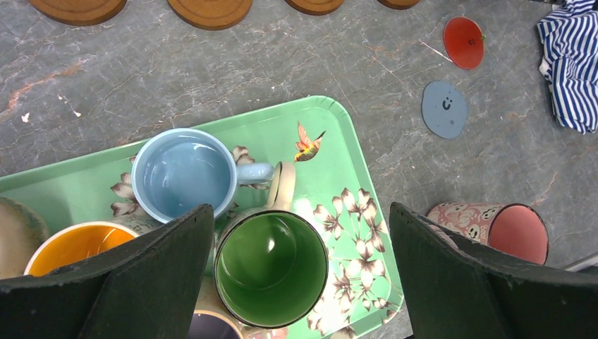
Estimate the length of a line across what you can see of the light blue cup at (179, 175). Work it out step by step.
Real size ~ 9.4 cm
Opposite edges: (137, 154), (233, 202)
Size in the image = sqrt((233 - 137)**2 + (202 - 154)**2) = 107 px
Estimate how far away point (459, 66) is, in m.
0.48
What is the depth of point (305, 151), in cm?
39.8
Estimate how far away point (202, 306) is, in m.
0.25
